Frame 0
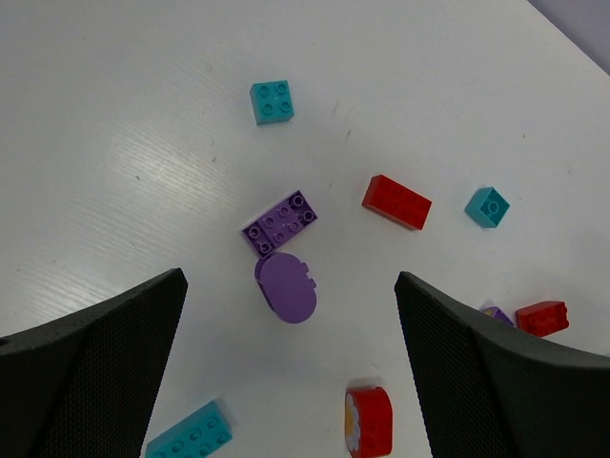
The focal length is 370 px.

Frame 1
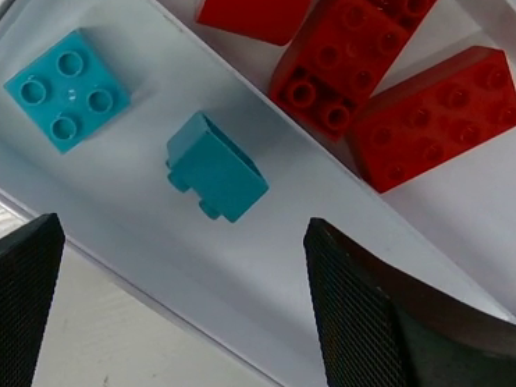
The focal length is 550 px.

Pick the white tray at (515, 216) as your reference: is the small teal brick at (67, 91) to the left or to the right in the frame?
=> left
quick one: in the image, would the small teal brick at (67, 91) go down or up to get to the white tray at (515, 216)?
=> down
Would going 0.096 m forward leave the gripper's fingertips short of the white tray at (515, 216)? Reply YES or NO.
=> NO
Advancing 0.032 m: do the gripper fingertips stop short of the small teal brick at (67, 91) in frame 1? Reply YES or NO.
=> YES
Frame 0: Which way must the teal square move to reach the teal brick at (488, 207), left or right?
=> right
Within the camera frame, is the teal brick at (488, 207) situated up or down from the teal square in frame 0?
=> down
